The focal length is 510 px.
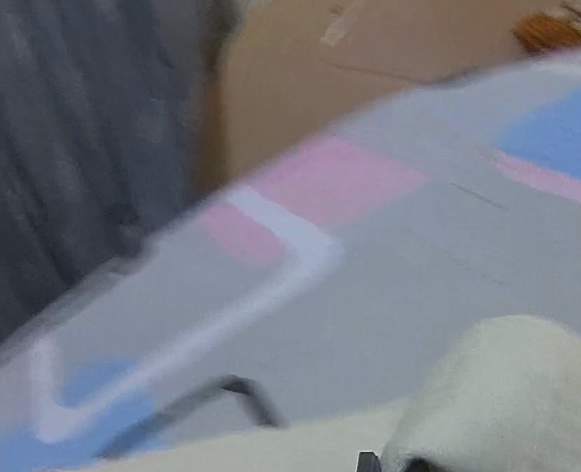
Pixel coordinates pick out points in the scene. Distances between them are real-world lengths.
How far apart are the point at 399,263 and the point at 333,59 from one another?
3.790 ft

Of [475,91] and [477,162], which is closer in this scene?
[477,162]

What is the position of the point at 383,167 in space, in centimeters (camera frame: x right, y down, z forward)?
(7.3, -5.7, 42.0)

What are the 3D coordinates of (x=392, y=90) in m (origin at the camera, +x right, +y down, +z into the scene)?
(0.269, -0.417, 1.423)

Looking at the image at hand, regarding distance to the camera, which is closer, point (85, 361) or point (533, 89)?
point (85, 361)

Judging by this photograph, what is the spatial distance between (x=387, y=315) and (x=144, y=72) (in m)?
1.068

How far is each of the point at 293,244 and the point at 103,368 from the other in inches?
6.30

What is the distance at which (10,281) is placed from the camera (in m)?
1.219

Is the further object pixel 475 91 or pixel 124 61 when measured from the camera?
pixel 124 61

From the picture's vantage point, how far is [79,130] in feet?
3.732

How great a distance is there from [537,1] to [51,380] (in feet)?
5.641

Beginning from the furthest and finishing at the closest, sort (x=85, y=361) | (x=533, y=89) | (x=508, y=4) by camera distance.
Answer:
(x=508, y=4) → (x=533, y=89) → (x=85, y=361)

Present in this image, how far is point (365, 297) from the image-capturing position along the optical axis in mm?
287

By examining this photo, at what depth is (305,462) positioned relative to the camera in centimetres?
20.6

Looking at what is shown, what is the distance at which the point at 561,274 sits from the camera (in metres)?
0.239

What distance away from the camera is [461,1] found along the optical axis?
1.404 meters

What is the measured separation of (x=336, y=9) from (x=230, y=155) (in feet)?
1.574

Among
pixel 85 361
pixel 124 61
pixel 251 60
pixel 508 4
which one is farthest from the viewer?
pixel 508 4

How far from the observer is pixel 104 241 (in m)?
1.216

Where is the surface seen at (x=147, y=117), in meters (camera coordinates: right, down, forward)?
(-0.337, -0.283, 1.176)

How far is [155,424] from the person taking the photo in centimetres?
26.8

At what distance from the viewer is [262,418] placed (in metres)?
0.240

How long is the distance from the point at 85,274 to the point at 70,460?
102.8cm
